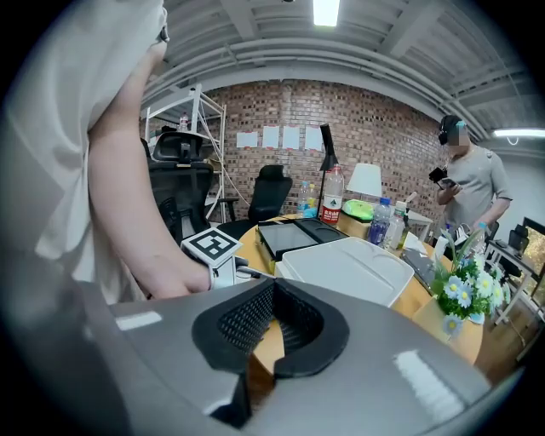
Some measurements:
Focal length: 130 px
Query: what depth is the white box at x=349, y=269 at
Use metres. No need to be exact.
Result: about 0.2 meters
Query: Checking: how far is pixel x=364, y=156 from my camera right now, in metres? No need to be exact.
Result: about 1.4 meters
Query: Depth reading at pixel x=248, y=175, in metres? No need to be exact.
Result: about 1.7 meters
Query: What distance separates pixel x=249, y=149 from the camera, in metres? No need to be exact.
Result: about 1.6 meters
Query: Compute the norm of the vector from the white box at x=349, y=269 to pixel x=364, y=156. Use metres. No need to be exact.
Result: about 1.8 meters
Query: How far is pixel x=256, y=195 from where the picture was taken, in metres? No need to be exact.
Result: about 1.5 meters
Query: which is nearer, pixel x=271, y=114 or pixel x=363, y=204
Result: pixel x=363, y=204
